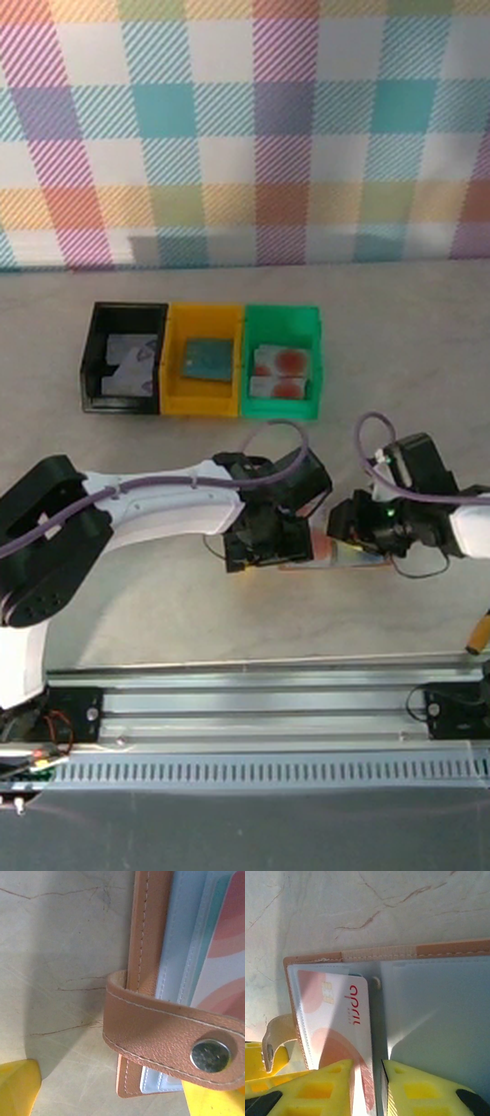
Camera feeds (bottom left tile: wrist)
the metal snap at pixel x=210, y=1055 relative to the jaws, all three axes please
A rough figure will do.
Right 2 cm / up 4 cm / back 3 cm.
